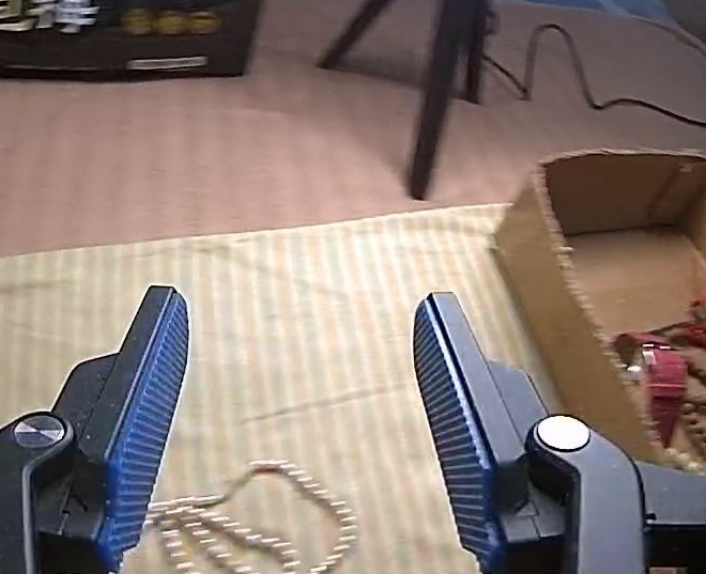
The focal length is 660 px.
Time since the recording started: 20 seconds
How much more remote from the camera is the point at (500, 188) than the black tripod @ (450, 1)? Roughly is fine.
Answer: 7 centimeters.
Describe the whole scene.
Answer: A gripper with blue ridged pads is held open over a pale striped cloth with a string of beads lying on it. To the right is an open box with a few items inside, including something dark pink or red. Behind the cloth are a pinkish floor, some black legs of a stand, a dark cable and a dark container holding several items.
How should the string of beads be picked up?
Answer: Gently, without tugging the strand.
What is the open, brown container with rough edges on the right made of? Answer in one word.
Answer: Cardboard
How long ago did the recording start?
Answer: The recording started 20 seconds ago.
